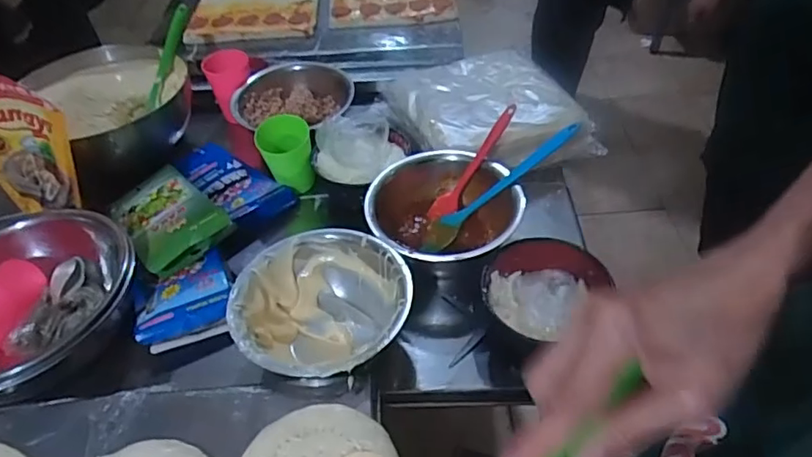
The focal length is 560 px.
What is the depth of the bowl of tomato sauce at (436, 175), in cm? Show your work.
Edge pixels: (363, 204), (526, 204)
Physical size ≈ 21.3 cm
Size in pixels = 526 − 363 = 163 px
Depth = focal length × physical size / size in pixels = 560 × 21.3 / 163 = 73.2 cm
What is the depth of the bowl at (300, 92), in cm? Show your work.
Edge pixels: (231, 100), (354, 94)
Physical size ≈ 20.3 cm
Size in pixels = √((354 − 231)² + (100 − 94)²) = 123 px
Depth = focal length × physical size / size in pixels = 560 × 20.3 / 123 = 92.4 cm
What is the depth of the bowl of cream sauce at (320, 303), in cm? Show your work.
Edge pixels: (227, 303), (412, 303)
Physical size ≈ 21.0 cm
Size in pixels = 412 − 227 = 185 px
Depth = focal length × physical size / size in pixels = 560 × 21.0 / 185 = 63.6 cm
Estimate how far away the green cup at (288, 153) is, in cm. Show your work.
Edge pixels: (297, 115), (297, 192)
Physical size ≈ 11.2 cm
Size in pixels = 192 − 115 = 77 px
Depth = focal length × physical size / size in pixels = 560 × 11.2 / 77 = 81.5 cm
